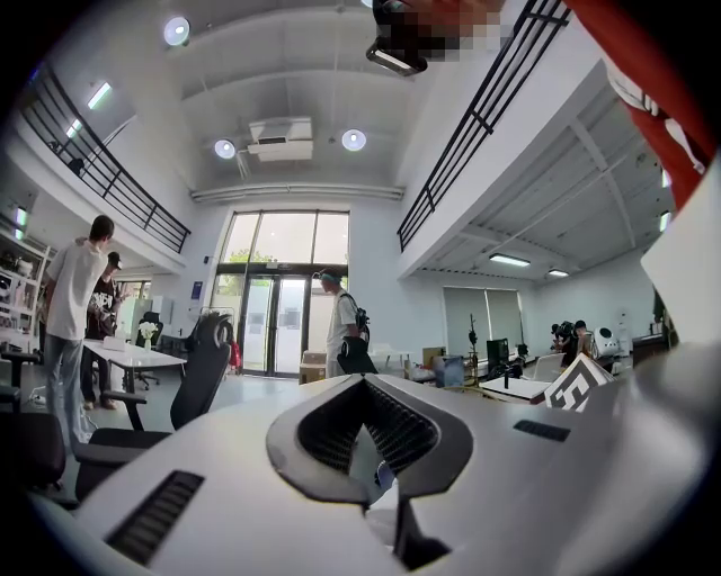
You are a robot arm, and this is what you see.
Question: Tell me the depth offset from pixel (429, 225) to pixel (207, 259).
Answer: 0.91 m

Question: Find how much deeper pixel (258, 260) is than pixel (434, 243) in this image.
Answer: 1.56 m

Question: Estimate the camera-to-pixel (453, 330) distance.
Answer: 4.19 m

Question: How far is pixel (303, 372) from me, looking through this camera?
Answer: 2.89 m

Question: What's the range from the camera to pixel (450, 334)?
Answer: 4.14 m

